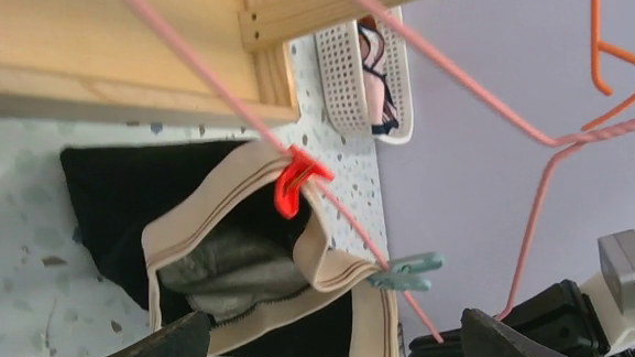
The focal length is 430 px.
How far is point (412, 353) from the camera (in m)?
0.327
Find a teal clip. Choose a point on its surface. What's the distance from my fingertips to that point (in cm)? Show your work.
Where the fingertips would meet: pixel (335, 313), depth ≈ 14.8 cm
Teal clip: pixel (402, 277), depth ≈ 26.4 cm
Ahead = object depth - fingertip depth = 26.4 - 14.8 = 11.6 cm
Right of the fingertips ≈ 3.5 cm
Down from the fingertips ≈ -0.3 cm
Straight-line distance = √(ahead² + right² + down²) = √(11.6² + 3.5² + (-0.3)²) = 12.1 cm
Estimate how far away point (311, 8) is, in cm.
48.9
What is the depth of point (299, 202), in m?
0.227
